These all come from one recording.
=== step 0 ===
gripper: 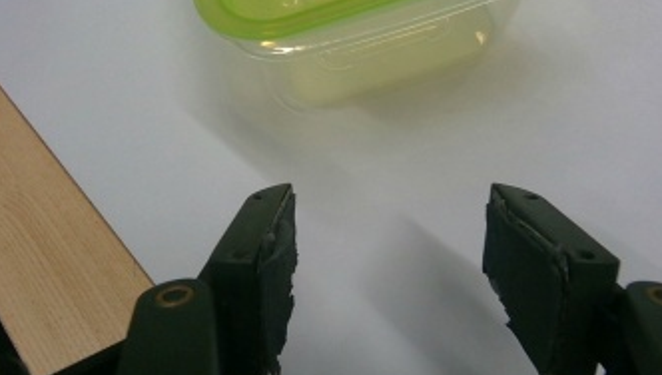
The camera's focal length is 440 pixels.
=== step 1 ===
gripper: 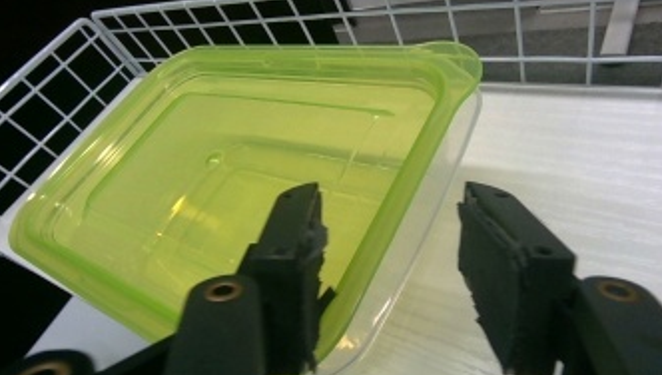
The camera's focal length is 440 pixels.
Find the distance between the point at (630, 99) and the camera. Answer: 15.5 cm
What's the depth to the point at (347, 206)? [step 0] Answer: 14.5 cm
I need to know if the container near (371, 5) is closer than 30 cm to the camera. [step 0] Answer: yes
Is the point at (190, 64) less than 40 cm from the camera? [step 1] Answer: yes
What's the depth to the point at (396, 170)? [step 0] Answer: 14.7 cm
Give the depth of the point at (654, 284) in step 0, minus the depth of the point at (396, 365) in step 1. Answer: -6.5 cm
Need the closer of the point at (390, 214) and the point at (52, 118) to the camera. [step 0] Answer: the point at (390, 214)
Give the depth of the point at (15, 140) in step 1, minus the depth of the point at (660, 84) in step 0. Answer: 67.1 cm
